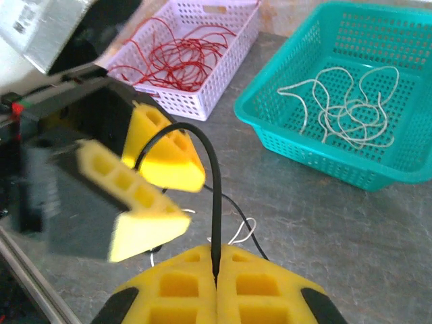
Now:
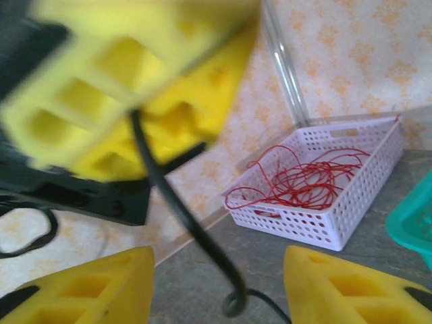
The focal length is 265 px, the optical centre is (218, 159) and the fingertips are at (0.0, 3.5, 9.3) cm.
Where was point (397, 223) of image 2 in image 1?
[240, 105]
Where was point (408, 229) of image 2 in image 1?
[246, 110]
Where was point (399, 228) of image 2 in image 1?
[241, 109]
